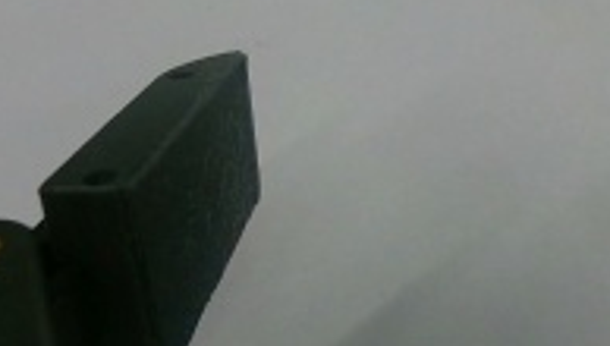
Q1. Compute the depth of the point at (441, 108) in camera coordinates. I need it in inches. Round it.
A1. 6 inches

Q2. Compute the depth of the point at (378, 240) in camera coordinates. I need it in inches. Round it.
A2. 5 inches

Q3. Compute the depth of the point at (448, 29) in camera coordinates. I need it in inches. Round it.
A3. 7 inches

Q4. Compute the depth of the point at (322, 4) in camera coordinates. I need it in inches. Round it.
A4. 7 inches

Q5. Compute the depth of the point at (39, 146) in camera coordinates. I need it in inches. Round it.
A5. 6 inches

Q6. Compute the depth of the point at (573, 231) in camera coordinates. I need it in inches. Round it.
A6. 5 inches

